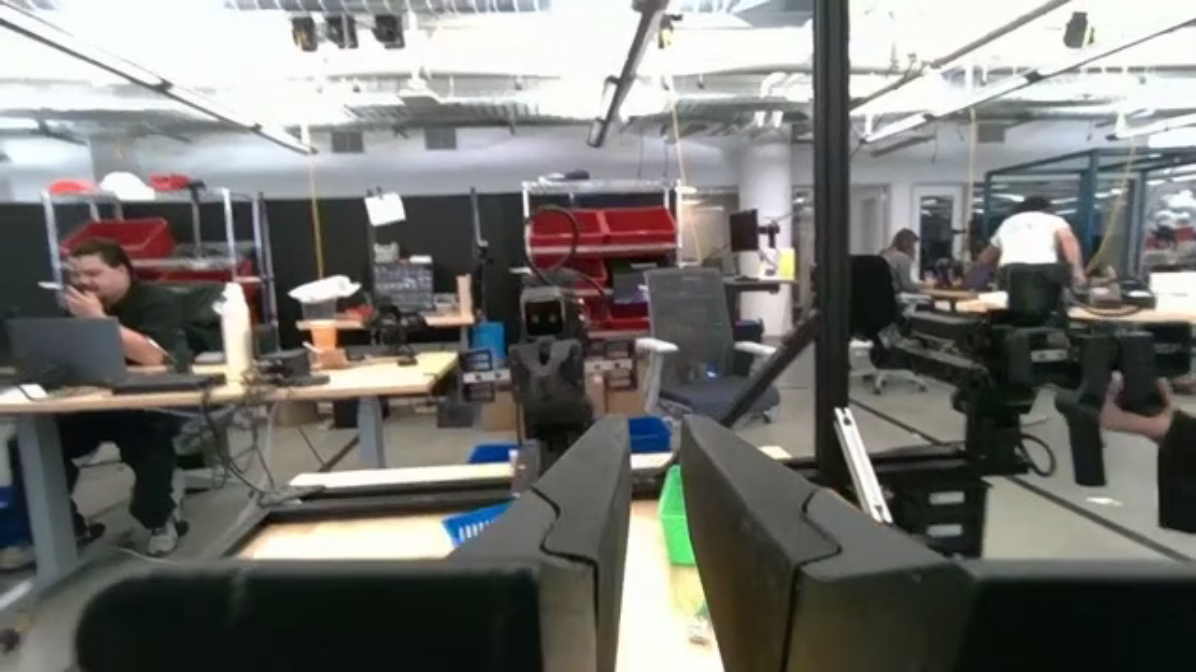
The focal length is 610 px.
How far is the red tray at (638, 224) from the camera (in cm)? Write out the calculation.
Real span ≈ 49.2 cm
Edge pixels: (606, 225), (675, 225)
Apparent span = 675 − 606 = 69 px
Distance from the camera = focal length × real span / apparent span = 610 × 49.2 / 69 = 435.0 cm
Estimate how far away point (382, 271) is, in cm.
388.4
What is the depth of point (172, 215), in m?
3.939
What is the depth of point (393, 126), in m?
4.491
